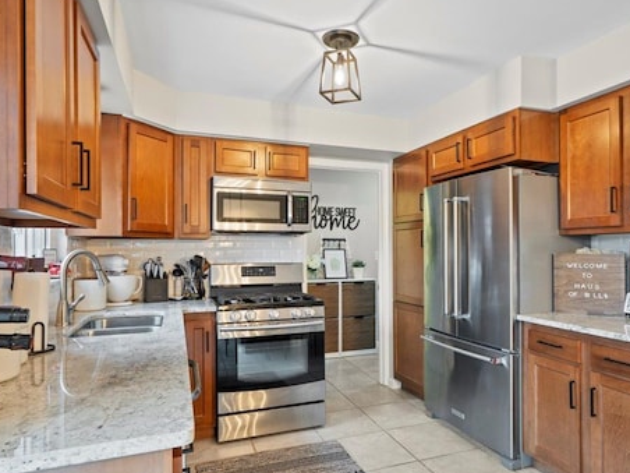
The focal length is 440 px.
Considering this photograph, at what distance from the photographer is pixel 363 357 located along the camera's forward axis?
5303 millimetres

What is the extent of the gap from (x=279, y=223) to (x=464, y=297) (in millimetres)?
1522

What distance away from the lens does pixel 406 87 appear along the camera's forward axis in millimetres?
3167

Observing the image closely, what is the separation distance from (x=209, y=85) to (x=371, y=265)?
3383 mm

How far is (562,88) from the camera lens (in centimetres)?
267

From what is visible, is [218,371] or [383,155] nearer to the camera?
[218,371]

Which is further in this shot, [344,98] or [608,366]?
[344,98]

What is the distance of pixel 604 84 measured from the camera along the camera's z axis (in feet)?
7.89

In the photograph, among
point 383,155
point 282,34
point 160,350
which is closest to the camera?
point 160,350

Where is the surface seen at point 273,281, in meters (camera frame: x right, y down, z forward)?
(-0.34, 0.38, 3.78)

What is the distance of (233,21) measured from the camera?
7.64 ft

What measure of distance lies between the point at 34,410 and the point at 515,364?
2.42 metres

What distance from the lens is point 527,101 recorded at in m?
2.68

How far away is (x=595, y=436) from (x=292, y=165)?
2.70 metres

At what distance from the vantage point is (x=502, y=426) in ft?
8.48

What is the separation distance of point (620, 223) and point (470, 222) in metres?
0.84

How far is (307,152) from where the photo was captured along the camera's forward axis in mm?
3686

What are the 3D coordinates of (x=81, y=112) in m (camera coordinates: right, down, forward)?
(-0.78, -0.42, 1.56)

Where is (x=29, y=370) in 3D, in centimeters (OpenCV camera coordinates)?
(-92, 44, 147)

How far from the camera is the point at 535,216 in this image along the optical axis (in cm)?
265

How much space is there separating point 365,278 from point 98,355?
4270 millimetres

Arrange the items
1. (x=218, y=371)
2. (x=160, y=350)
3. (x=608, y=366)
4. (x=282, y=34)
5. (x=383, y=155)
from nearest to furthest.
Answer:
(x=160, y=350)
(x=608, y=366)
(x=282, y=34)
(x=218, y=371)
(x=383, y=155)
